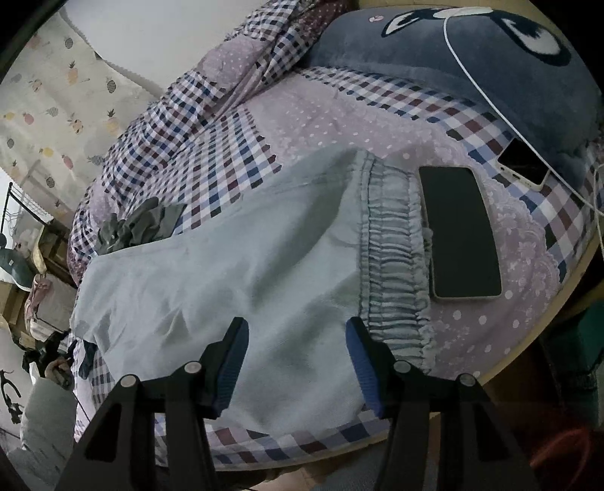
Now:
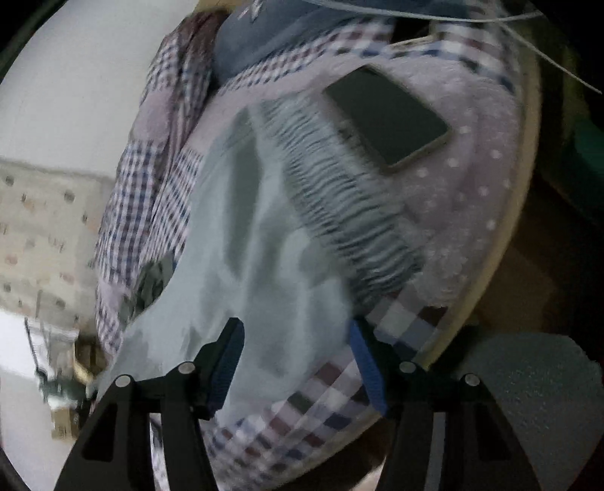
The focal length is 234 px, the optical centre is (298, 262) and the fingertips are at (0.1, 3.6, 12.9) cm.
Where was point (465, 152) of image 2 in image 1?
[496, 314]
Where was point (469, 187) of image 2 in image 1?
[481, 343]
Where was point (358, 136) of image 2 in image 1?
[429, 258]
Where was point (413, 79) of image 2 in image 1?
[500, 218]
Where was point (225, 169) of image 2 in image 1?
[299, 202]
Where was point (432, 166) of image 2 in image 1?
[467, 313]
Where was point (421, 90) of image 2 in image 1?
[500, 232]
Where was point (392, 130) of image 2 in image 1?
[457, 261]
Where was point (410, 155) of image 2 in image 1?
[457, 298]
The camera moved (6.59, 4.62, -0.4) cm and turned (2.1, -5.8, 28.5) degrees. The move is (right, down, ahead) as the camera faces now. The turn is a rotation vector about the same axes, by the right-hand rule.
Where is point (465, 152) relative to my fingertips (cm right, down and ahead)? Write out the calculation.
Same point in image 1: (496, 314)
Lens distortion: too large to triangulate
Depth by eye ≈ 13.9 cm
Right of the camera ≈ 13.8 cm
Down from the camera ≈ -9.0 cm
Offset = (right, down, depth) - fingertips = (13.8, -9.0, 13.9) - (0.1, 3.6, 12.9) = (13.7, -12.6, 1.0) cm
Between the fingers? no
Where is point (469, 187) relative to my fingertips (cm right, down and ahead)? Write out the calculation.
Same point in image 1: (481, 343)
Lens distortion: too large to triangulate
Depth by eye ≈ 13.8 cm
Right of the camera ≈ 13.4 cm
Down from the camera ≈ -5.9 cm
Offset = (right, down, depth) - fingertips = (13.4, -5.9, 13.8) - (0.1, 3.6, 12.9) = (13.3, -9.5, 0.9) cm
Between the fingers? no
